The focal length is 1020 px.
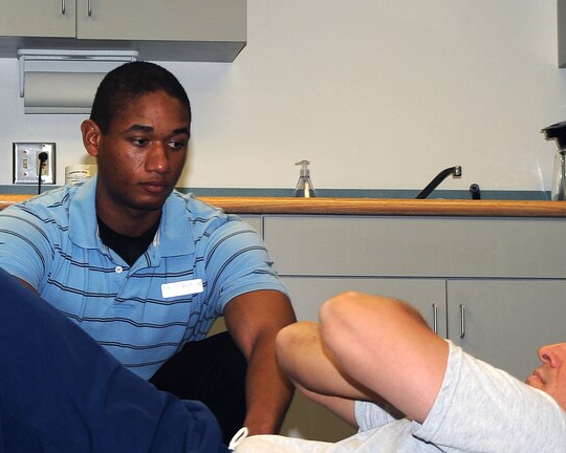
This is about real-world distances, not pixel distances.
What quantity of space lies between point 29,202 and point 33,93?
146 cm

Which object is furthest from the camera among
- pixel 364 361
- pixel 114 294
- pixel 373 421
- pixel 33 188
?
pixel 33 188

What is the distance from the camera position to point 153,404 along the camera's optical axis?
53.5 inches

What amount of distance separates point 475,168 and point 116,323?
2.03 meters

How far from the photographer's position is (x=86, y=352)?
133 centimetres

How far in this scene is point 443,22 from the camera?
12.7 ft

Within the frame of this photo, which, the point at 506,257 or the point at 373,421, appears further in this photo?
the point at 506,257

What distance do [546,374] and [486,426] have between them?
0.26 metres

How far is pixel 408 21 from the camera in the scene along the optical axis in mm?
3856

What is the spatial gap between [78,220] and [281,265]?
995 mm

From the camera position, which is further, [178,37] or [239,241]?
[178,37]

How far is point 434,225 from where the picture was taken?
3140 millimetres

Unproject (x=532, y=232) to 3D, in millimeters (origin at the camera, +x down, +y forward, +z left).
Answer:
(18, 3156, -783)

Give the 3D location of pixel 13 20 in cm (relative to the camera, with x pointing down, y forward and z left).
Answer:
(-68, 340, 89)

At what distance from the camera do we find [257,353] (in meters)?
1.97

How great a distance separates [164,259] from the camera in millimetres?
2200

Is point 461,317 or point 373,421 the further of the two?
point 461,317

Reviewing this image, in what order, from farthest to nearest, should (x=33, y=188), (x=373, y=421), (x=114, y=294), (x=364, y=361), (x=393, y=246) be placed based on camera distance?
(x=33, y=188) > (x=393, y=246) > (x=114, y=294) > (x=373, y=421) > (x=364, y=361)

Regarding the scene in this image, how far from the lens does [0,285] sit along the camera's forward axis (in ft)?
4.24

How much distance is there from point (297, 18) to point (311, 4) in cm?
8

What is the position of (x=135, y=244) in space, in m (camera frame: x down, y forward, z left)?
(0.04, 2.24, 0.32)

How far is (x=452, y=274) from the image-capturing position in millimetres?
3137

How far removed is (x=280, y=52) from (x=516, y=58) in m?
0.90
